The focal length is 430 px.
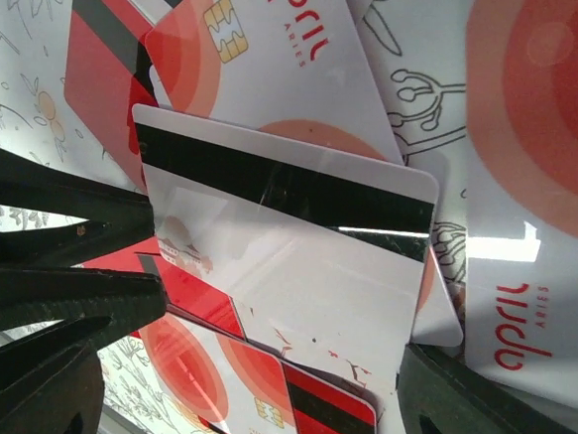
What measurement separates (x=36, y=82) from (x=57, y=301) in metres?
0.101

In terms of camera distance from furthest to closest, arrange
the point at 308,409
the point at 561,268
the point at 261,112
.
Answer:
the point at 308,409 > the point at 261,112 > the point at 561,268

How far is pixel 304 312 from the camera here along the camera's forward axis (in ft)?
0.369

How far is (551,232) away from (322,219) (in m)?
0.042

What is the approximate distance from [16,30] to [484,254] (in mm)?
168

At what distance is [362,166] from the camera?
0.084 meters

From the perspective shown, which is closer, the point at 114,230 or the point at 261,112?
the point at 261,112

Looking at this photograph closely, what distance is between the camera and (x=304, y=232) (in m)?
0.100

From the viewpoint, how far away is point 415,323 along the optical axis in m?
0.093

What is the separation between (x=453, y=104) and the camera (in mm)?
71

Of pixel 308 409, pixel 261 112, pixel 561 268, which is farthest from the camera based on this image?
pixel 308 409

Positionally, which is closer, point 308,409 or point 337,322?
point 337,322

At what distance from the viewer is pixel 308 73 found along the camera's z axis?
3.29 inches

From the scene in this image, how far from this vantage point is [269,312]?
12.2cm

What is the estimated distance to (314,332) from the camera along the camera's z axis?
0.114 metres

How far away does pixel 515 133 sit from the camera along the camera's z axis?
68mm

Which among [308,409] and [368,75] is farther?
[308,409]

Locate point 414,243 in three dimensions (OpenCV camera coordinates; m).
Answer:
(0.024, 0.005, 0.085)

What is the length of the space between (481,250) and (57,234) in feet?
0.417

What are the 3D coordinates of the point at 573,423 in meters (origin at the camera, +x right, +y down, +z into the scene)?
(0.051, 0.037, 0.082)

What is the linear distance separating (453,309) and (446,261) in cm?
1.0

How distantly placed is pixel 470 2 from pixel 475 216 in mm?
34

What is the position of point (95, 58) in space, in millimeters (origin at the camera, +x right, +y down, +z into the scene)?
(-58, -48, 123)
